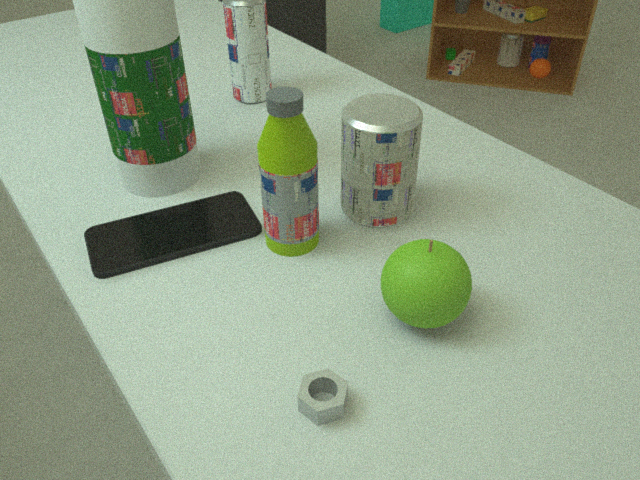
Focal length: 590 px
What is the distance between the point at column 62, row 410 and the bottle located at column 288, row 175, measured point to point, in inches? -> about 35.1 inches
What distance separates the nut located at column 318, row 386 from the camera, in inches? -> about 16.5 inches
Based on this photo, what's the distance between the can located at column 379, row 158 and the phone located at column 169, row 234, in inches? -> about 8.3 inches
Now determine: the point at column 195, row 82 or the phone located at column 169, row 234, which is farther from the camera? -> the point at column 195, row 82
